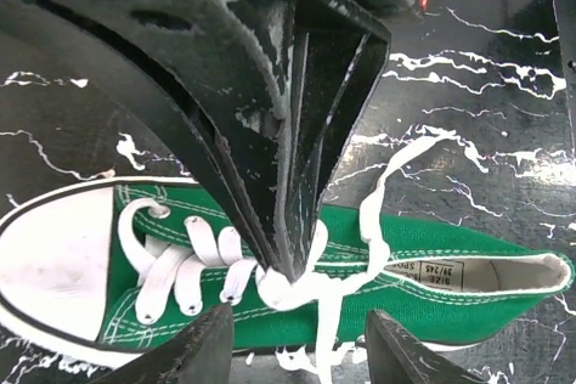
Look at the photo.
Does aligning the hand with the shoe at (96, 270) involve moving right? No
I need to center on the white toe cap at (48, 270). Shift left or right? Left, no doubt.
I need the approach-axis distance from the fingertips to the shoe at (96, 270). 4 cm more.
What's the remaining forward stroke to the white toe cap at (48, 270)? It's 4 cm.
